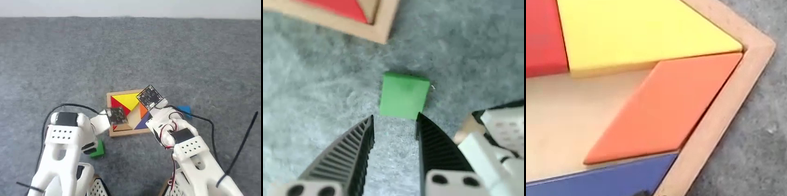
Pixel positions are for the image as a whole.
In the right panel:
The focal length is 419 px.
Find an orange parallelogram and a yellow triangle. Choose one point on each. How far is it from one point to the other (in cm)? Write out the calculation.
Orange parallelogram: at (663, 106), depth: about 16.0 cm
Yellow triangle: at (616, 4), depth: about 16.2 cm
Difference in the image plane: about 4.3 cm
Depth difference = 16.2 - 16.0 = 0.2 cm
Total distance = sqrt(difference in the image plane^2 + depth difference^2) = sqrt(4.3^2 + 0.2^2) = 4.3 cm
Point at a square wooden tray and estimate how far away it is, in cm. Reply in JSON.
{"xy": [756, 69], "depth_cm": 17.2}
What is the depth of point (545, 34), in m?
0.154
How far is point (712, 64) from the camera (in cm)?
16.7
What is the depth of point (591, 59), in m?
0.156
